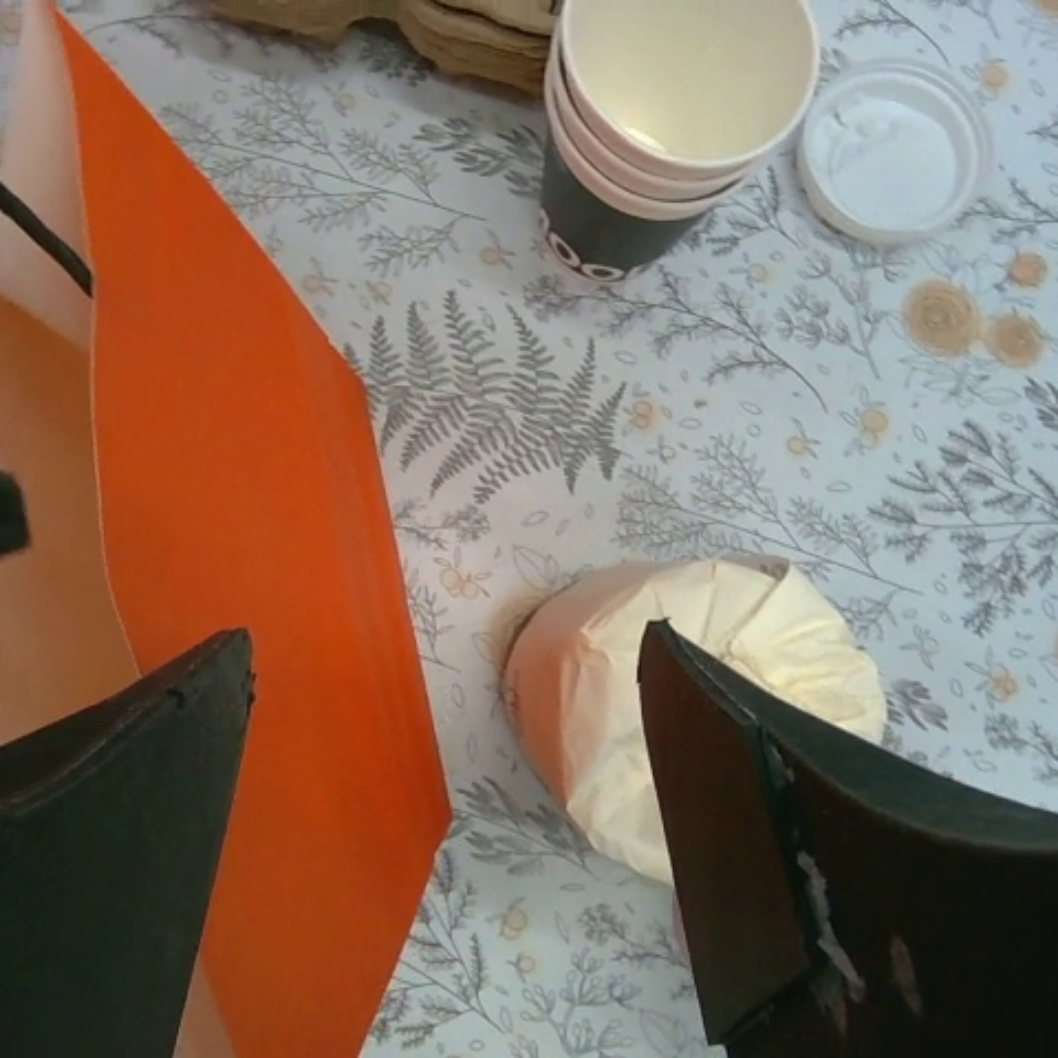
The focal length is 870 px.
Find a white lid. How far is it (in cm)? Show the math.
Pixel: (895, 155)
Edge pixels: (807, 194), (976, 109)
Size in pixels = √((976 - 807)² + (194 - 109)²) = 189 px
Real size ≈ 9.4 cm
Depth = focal length × real size / size in pixels = 870 × 9.4 / 189 = 43.3 cm
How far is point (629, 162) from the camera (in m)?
0.299
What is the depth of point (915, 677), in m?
0.416
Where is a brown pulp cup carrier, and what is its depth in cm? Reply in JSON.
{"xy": [483, 38], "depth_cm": 37.2}
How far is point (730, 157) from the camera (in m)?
0.289
